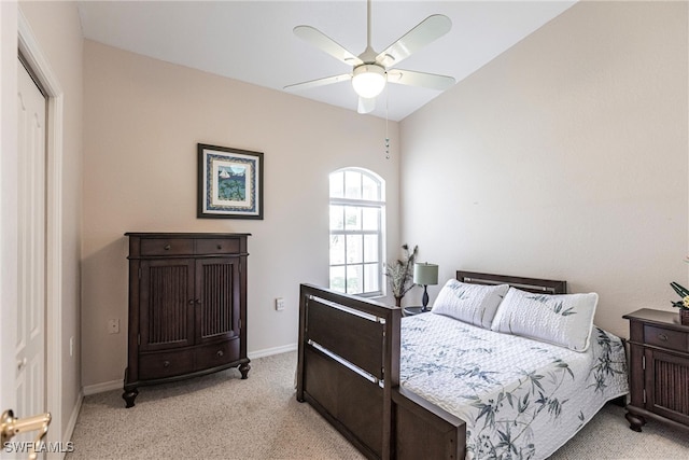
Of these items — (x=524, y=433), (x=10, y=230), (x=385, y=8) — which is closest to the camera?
(x=10, y=230)

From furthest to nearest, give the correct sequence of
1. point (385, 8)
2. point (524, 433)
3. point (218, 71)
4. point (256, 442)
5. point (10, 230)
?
1. point (218, 71)
2. point (385, 8)
3. point (256, 442)
4. point (524, 433)
5. point (10, 230)

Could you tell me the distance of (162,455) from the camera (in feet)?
6.76

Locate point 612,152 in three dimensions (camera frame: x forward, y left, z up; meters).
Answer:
(2.77, -2.18, 0.63)

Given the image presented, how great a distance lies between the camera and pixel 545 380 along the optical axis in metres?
2.01

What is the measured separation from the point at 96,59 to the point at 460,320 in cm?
397

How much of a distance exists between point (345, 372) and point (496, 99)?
313 centimetres

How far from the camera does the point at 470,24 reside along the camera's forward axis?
118 inches

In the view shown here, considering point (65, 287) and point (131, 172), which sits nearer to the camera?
point (65, 287)

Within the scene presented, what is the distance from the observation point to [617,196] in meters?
2.74

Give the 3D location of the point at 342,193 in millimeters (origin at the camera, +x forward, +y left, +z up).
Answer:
(4383, 21, 473)

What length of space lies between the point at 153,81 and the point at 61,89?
4.14ft

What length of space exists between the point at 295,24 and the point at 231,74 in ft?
3.23

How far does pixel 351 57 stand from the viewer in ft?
6.82

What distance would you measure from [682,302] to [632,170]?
1.03 meters

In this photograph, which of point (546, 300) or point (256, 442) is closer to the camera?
point (256, 442)

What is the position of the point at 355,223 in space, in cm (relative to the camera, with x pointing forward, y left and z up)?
(452, -15, 9)

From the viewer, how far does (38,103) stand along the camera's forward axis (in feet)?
5.69

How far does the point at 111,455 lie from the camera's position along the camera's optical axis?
2062 millimetres

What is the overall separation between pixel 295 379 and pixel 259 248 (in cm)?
145

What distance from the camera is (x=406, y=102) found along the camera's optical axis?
4.34 metres

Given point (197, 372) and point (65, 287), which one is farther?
point (197, 372)

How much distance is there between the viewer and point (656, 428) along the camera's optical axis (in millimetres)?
2359
